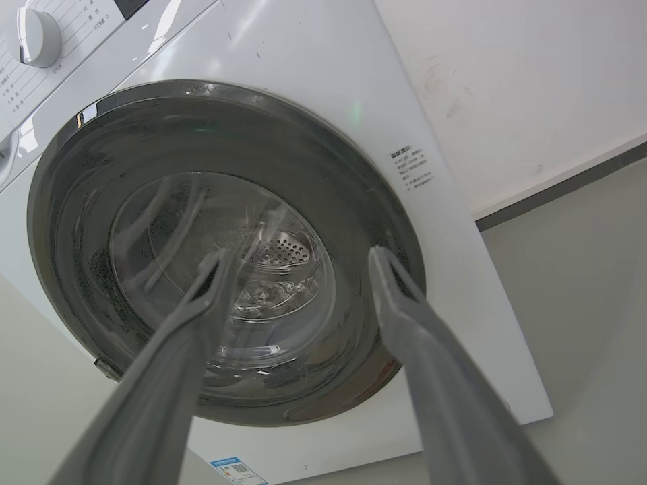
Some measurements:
The surface at (158, 199) and the surface at (198, 108) are 0.148 metres apart.
The direct distance between the surface at (635, 403) and the surface at (410, 454) works out to 0.348 metres.
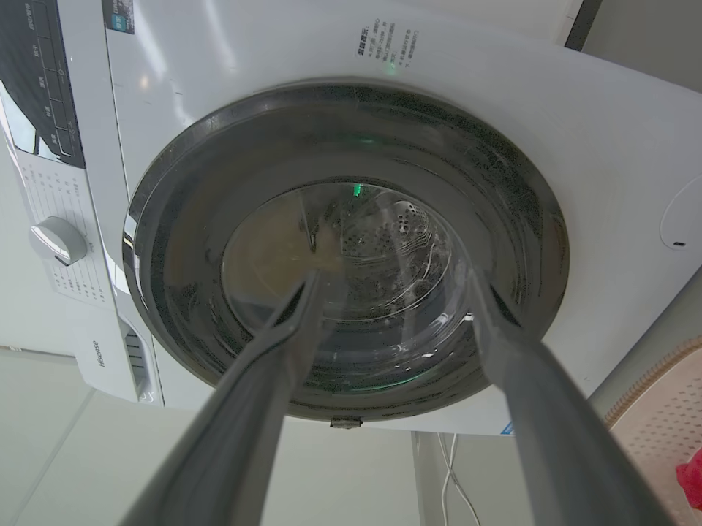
The surface at (58, 488) and the surface at (689, 269) are 1.665 metres apart.
The direct distance between the surface at (176, 244) and the surface at (275, 77) works out to 0.191 metres.
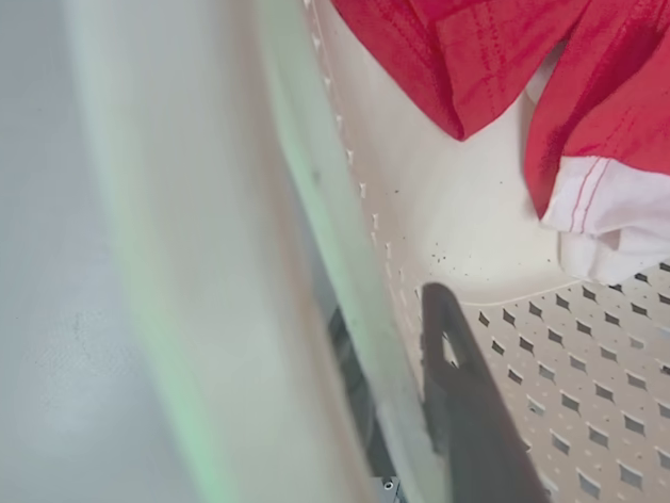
The surface at (90, 259) and the surface at (92, 295) are 0.030 metres apart.
The direct distance between the surface at (109, 337) and the surface at (97, 373) works out to 0.034 metres.
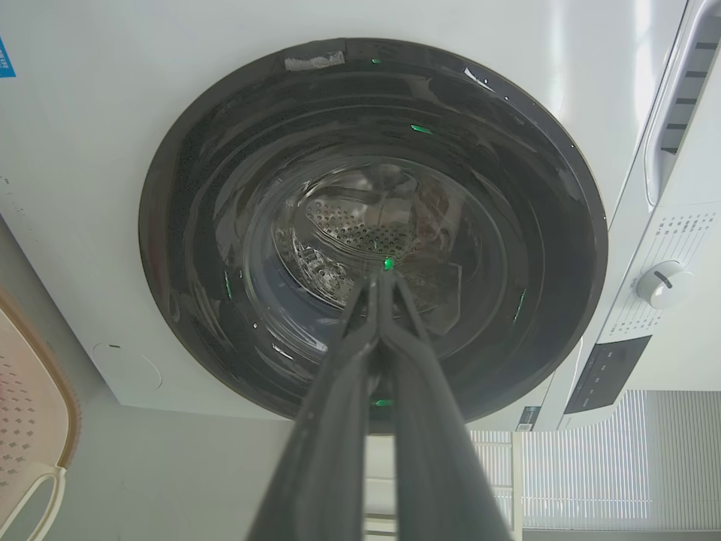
The surface at (487, 254) and the surface at (4, 491) are 0.575 metres apart.
The direct distance between the surface at (355, 197) and the surface at (193, 438) works out to 0.769 metres.
